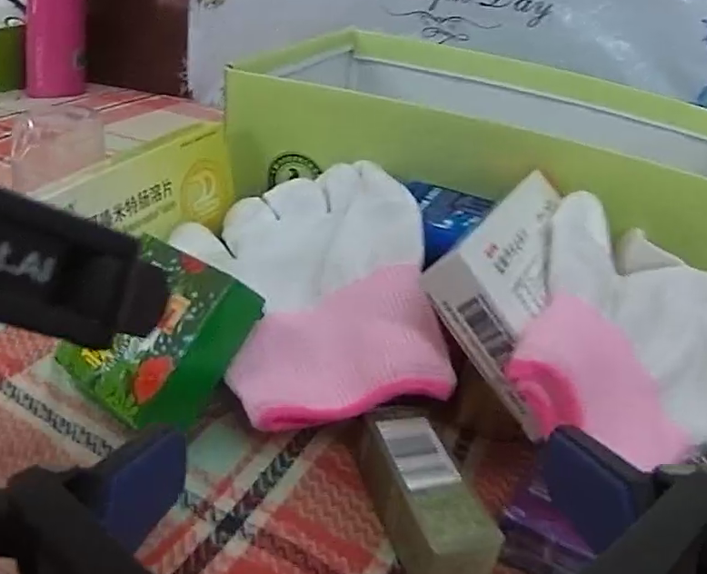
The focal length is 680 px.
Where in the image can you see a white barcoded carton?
[493,278]

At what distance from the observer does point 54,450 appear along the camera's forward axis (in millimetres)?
210

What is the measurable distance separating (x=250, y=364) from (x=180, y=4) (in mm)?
489

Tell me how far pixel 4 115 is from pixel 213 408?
1.386 ft

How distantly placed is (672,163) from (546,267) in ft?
0.750

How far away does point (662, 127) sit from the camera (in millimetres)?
396

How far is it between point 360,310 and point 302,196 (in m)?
0.084

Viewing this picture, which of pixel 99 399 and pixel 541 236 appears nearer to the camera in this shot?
pixel 99 399

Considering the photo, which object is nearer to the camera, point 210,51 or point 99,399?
point 99,399

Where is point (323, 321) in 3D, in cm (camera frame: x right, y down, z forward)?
(-1.0, 1.2, 23.8)

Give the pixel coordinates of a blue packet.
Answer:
(452, 216)

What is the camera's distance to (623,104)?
402 mm

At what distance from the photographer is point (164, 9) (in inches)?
23.78

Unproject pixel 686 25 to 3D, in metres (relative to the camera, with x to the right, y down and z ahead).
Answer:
(0.240, -0.187, 0.419)

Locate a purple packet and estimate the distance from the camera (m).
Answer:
(542, 539), 0.177 m

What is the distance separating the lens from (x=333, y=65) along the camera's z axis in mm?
441

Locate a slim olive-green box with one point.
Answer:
[439,519]

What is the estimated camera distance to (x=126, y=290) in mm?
125

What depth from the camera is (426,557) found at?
17.2 cm

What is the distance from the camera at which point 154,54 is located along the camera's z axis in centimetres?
62.9

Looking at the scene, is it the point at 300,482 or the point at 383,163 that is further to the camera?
the point at 383,163
